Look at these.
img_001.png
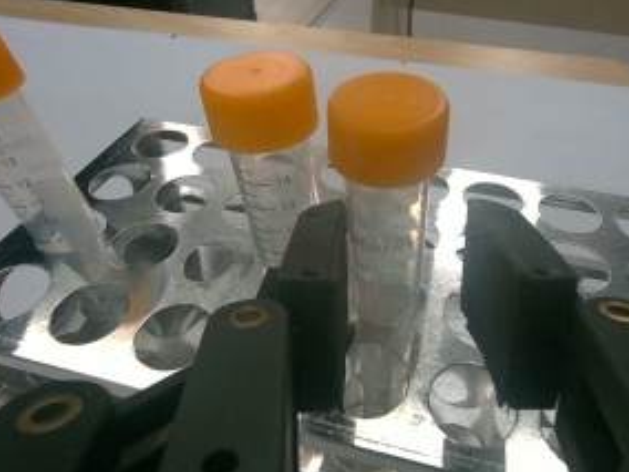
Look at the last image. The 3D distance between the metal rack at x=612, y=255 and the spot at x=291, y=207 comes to 3.7 inches.
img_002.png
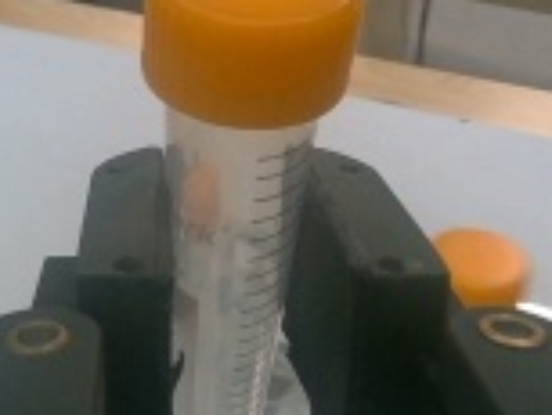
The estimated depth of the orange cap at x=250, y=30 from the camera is 2.5 inches.
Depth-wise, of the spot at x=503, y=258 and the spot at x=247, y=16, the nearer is the spot at x=247, y=16.
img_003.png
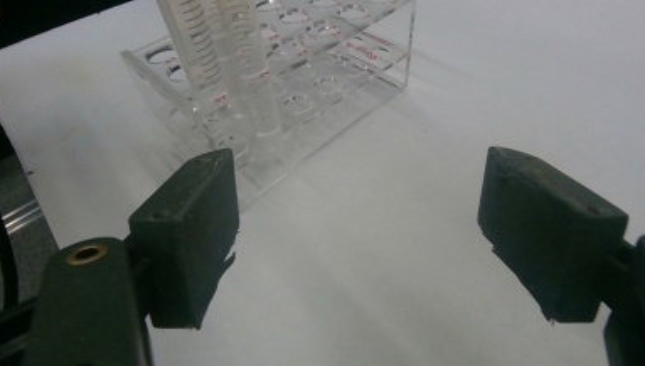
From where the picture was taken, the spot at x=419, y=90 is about 10.5 inches away.
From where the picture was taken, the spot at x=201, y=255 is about 3.1 inches away.
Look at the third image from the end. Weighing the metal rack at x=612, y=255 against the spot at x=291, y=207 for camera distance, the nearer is the spot at x=291, y=207.
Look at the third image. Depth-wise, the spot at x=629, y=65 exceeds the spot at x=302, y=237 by 2.6 inches.
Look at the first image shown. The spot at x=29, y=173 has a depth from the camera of 4.9 inches.
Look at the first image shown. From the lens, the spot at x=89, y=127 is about 13.0 inches away.
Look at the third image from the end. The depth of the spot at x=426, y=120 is 3.0 inches.
